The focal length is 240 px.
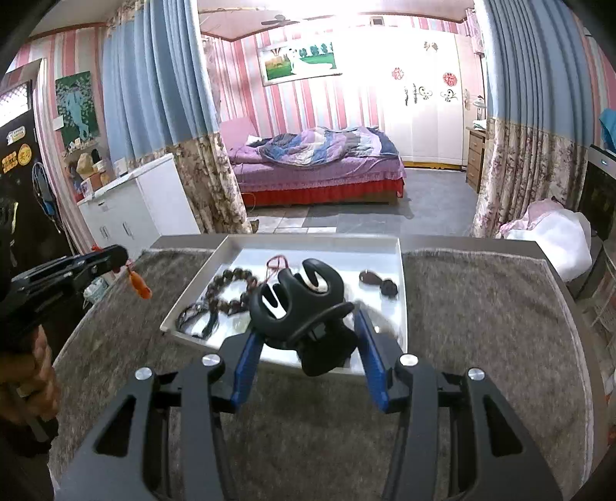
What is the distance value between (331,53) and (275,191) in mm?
2643

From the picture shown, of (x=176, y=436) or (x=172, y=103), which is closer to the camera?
(x=176, y=436)

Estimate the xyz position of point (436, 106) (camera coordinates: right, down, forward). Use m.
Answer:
(1.777, -2.037, 2.492)

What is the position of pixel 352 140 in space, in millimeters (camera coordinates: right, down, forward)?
(470, -1207, 2306)

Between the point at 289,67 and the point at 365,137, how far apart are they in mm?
2095

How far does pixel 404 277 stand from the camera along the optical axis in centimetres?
35.3

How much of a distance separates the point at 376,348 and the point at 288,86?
4246 millimetres

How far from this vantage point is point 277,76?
316.1cm

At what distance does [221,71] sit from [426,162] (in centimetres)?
361.6

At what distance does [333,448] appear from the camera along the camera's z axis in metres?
0.17

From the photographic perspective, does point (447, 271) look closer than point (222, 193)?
Yes

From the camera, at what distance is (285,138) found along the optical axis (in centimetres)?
297.1

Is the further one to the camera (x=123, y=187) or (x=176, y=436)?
(x=123, y=187)

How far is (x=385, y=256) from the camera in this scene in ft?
1.29

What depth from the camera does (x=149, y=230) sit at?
1.10 meters

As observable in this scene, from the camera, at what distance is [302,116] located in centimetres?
353.2

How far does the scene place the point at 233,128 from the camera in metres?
3.28

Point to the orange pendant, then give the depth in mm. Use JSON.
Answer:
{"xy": [141, 287], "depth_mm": 192}

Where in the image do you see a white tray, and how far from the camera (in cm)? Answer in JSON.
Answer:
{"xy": [400, 278], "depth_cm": 32.4}
